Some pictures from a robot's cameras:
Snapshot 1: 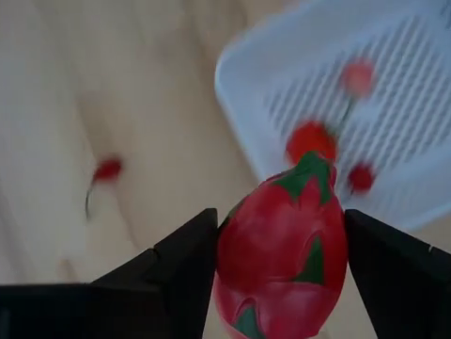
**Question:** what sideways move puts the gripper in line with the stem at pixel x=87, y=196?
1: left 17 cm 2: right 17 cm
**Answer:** 1

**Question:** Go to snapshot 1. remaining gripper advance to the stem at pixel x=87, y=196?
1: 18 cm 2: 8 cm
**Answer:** 1

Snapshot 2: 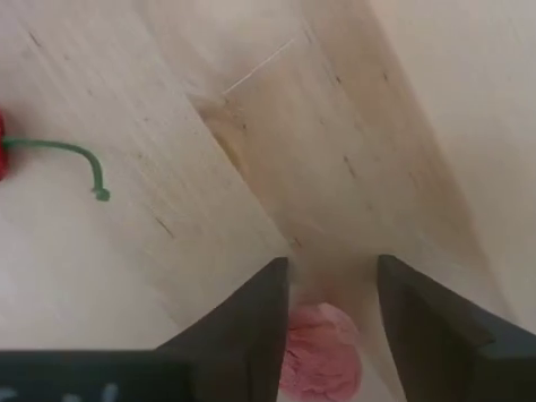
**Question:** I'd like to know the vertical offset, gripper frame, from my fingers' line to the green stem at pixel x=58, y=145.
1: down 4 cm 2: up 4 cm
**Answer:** 2

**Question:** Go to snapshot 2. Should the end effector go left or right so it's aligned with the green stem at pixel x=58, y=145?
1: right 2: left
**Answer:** 2

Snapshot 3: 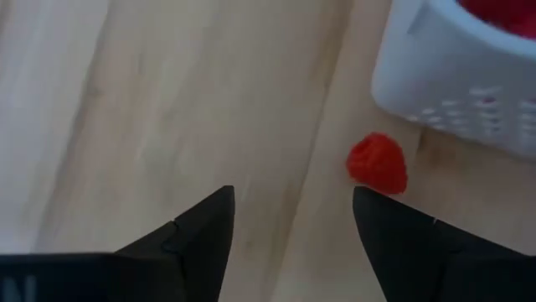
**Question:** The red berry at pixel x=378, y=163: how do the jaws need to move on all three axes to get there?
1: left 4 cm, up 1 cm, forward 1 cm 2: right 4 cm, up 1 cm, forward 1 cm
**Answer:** 2

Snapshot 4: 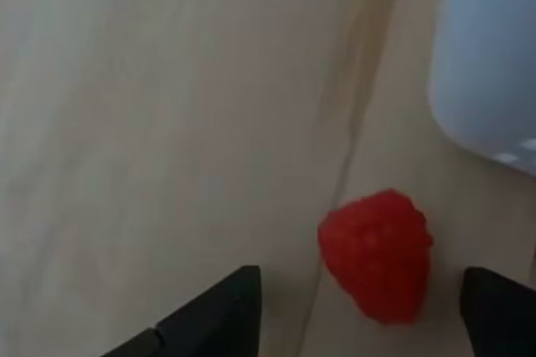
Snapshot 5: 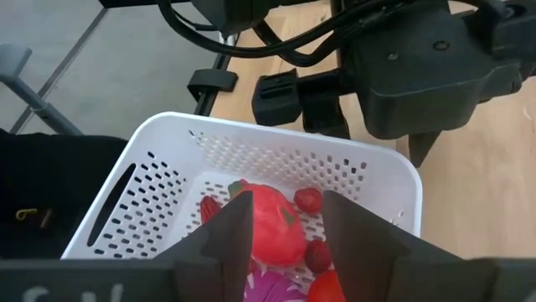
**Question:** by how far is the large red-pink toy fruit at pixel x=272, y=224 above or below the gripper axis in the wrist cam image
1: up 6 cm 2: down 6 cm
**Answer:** 2

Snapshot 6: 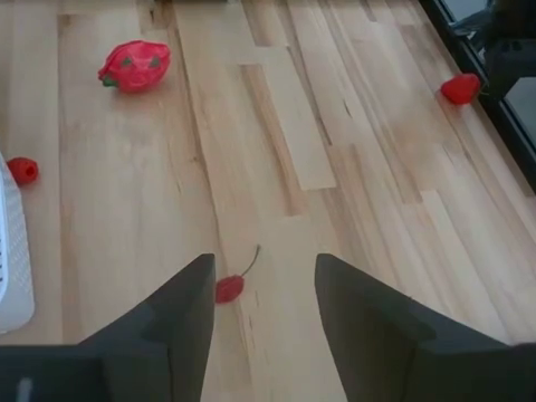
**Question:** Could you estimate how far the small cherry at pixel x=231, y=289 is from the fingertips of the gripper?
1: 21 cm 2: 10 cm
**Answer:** 1

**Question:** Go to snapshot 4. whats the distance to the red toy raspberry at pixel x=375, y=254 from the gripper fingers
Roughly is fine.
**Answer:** 1 cm

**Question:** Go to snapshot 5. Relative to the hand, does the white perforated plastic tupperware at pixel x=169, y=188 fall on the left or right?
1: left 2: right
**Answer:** 1

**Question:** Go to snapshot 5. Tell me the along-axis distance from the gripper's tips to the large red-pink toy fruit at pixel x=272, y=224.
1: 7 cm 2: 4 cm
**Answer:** 1

